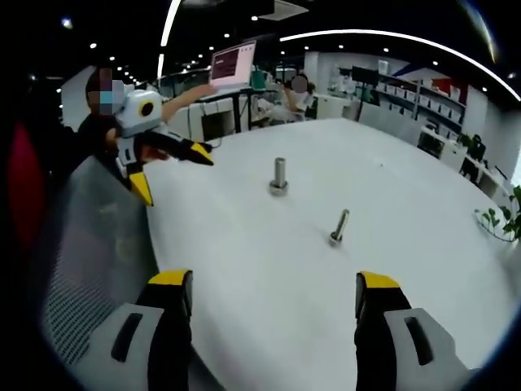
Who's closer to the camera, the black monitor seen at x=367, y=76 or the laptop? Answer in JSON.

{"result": "laptop"}

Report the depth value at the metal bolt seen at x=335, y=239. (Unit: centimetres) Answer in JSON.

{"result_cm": 22.1}

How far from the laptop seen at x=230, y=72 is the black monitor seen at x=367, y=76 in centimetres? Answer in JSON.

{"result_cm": 285.3}

